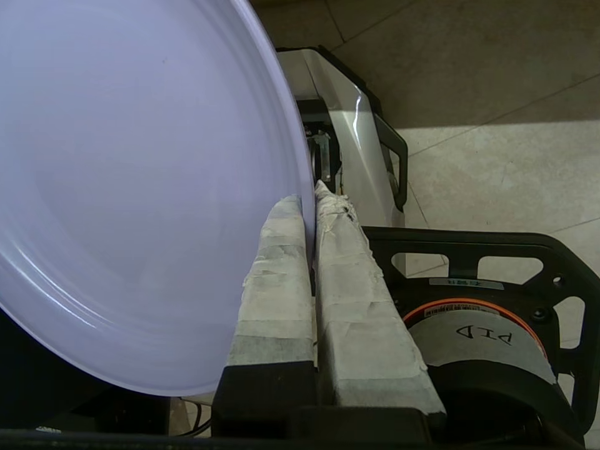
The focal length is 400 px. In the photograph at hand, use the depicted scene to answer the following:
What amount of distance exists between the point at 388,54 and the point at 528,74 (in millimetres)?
284

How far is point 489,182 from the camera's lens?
0.947 meters

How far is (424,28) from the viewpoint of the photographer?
85.6 centimetres

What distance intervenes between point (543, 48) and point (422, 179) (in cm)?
34.6

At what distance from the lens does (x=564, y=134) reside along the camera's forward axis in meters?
0.867

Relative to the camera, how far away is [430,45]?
868mm

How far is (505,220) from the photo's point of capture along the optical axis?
0.974 m

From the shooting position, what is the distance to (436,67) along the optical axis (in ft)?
2.889

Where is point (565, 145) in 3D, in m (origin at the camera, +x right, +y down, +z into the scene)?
(0.561, -0.167, 0.877)

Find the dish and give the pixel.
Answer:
(80, 188)

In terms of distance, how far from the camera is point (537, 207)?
3.096ft

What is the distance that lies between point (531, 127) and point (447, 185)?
0.204 m

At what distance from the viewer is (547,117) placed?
2.835 feet

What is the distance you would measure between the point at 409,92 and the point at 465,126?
0.146 m

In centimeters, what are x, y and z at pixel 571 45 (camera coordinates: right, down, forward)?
(52.5, -34.7, 80.4)
